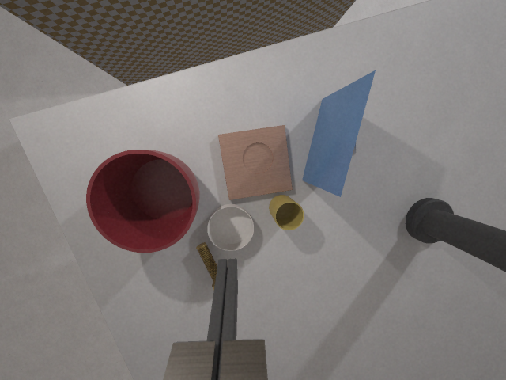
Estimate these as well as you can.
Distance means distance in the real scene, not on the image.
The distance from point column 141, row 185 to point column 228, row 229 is 17.1 cm.
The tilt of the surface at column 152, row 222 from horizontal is 76 deg.
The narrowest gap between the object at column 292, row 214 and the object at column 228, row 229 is 3.5 cm.
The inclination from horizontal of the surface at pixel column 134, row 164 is 79 deg.
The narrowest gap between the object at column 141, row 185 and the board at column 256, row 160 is 4.9 cm.
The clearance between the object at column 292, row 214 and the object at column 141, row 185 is 12.2 cm.
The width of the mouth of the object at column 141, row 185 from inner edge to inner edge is 13.1 cm.
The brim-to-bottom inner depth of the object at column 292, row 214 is 5.6 cm.
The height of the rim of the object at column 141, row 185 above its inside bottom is 10.2 cm.
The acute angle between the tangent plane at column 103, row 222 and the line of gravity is 1 deg.
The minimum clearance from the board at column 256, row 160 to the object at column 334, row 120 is 2.3 cm.
